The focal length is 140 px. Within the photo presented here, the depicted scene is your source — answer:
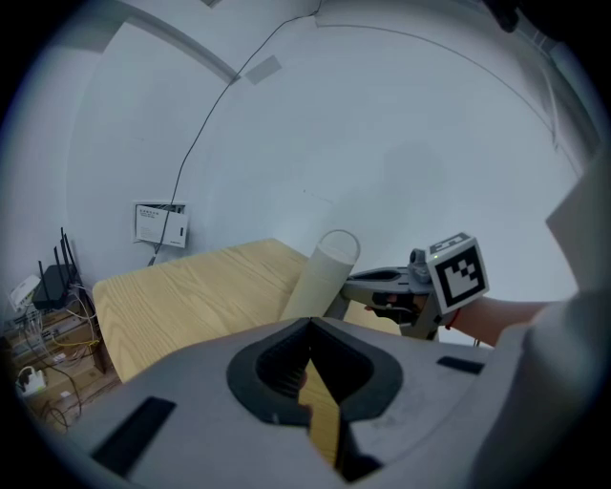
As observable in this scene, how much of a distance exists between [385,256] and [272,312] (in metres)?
0.443

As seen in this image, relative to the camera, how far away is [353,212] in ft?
1.703

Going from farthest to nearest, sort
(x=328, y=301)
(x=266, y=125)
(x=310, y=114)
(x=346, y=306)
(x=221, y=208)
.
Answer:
(x=221, y=208) > (x=266, y=125) > (x=310, y=114) > (x=346, y=306) > (x=328, y=301)

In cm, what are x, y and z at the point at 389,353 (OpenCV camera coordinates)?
(4.0, 5.2, 5.3)

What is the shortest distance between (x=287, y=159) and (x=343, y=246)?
1.444 ft

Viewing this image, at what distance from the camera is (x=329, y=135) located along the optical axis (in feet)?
1.623

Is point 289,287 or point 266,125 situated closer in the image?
point 289,287

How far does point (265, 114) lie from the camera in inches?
22.26

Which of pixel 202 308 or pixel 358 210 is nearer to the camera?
pixel 202 308

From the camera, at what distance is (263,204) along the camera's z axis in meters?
0.650

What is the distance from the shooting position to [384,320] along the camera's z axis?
0.394 m

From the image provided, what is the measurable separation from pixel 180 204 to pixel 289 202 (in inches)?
26.94

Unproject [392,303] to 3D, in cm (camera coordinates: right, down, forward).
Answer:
(11.3, 7.7, 16.4)

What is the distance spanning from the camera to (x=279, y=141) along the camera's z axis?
0.570 meters

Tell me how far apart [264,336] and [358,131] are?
0.662 m

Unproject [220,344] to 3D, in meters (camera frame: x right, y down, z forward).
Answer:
(-0.048, 0.055, 0.063)

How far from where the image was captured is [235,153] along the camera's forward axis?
659mm

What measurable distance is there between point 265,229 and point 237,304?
45.7cm

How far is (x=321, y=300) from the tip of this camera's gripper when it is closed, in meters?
0.081

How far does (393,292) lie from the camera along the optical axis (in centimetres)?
15.8

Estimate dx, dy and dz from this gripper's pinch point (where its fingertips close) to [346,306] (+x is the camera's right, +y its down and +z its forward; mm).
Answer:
(56, 47, 110)

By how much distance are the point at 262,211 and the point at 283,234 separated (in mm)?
155

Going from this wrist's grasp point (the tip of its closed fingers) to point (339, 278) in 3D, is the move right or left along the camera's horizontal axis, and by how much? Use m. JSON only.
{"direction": "right", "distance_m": 0.033}

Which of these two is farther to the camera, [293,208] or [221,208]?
[221,208]

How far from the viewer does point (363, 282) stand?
0.651 feet

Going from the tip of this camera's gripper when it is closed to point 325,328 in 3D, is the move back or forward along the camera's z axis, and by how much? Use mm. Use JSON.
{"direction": "back", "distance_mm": 19}

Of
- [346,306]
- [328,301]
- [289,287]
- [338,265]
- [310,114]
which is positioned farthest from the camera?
[310,114]
